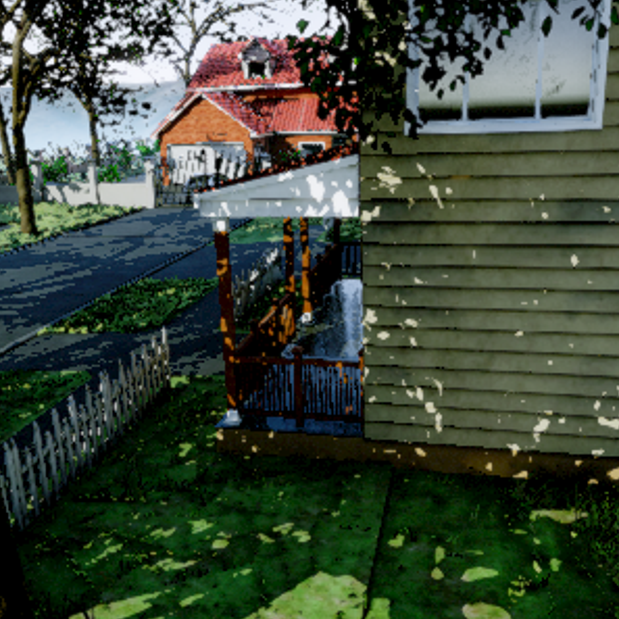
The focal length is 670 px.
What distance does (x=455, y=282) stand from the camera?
7.61 meters

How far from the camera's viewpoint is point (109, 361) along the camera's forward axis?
12.8 meters

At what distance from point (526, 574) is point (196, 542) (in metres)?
3.35

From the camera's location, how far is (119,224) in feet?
97.7

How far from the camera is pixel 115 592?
6.47m

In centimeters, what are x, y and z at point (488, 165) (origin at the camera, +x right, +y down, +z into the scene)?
(193, -157, 716)

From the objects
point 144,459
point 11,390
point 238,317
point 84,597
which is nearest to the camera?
point 84,597

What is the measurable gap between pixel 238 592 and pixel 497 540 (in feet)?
8.90

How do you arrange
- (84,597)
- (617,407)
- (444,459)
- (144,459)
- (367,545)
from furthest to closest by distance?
(144,459), (444,459), (617,407), (367,545), (84,597)

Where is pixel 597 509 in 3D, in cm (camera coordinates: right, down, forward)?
(319, 221, 748)

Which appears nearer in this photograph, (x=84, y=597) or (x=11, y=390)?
(x=84, y=597)

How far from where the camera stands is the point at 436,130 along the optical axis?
7.16 metres

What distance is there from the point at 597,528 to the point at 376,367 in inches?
114

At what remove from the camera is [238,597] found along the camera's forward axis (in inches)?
249

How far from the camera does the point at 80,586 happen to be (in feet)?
21.7

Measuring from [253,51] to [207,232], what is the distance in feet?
74.8

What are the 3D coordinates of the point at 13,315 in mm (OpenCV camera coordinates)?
(-7280, 116, 16409)

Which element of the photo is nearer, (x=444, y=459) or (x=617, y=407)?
(x=617, y=407)

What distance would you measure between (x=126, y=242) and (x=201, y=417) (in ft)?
54.4

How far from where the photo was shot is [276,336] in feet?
35.6

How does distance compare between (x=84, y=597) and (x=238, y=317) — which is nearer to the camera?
(x=84, y=597)

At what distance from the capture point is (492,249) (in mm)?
7414

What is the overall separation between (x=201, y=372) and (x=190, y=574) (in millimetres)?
5571
